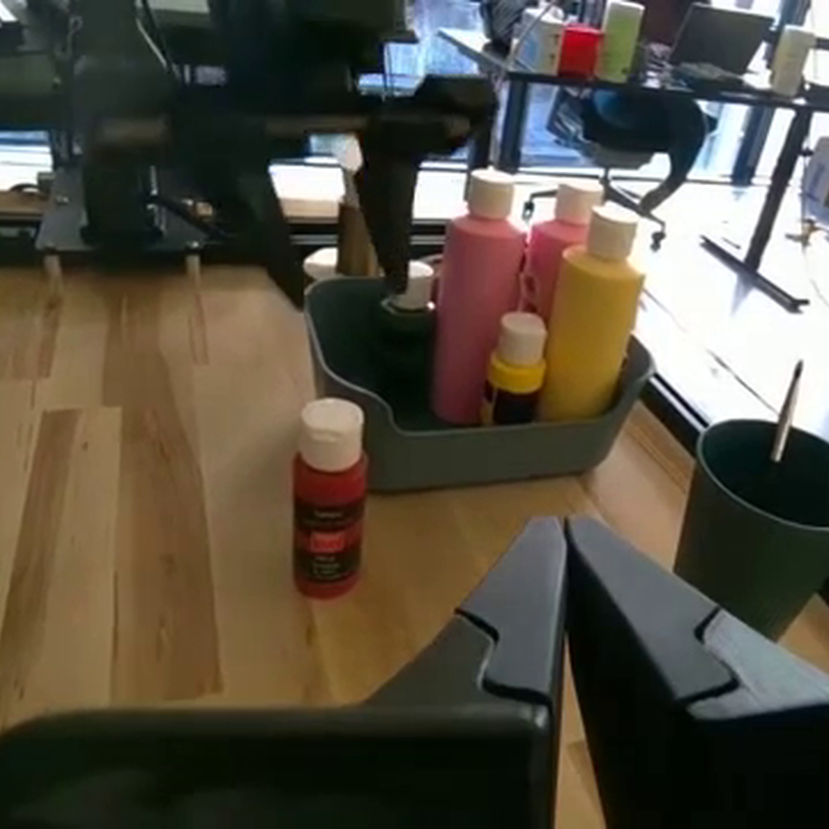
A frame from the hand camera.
Query: If this photo were rotated 180 degrees, which would then sit nearer the bottom edge, the dark cup or the bottle at x=597, y=288?
Result: the bottle
Query: If you spun the picture half a turn, which of the bottle at x=597, y=288 or the dark cup would sit lower in the frame?
Result: the bottle
Query: Going straight to the dark cup from the bottle at x=597, y=288, does the wrist move toward the image's left or right side?
Result: right
Query: If only the right half of the picture were blacked out, would the bottle at x=597, y=288 be mostly blacked out too?
Result: yes
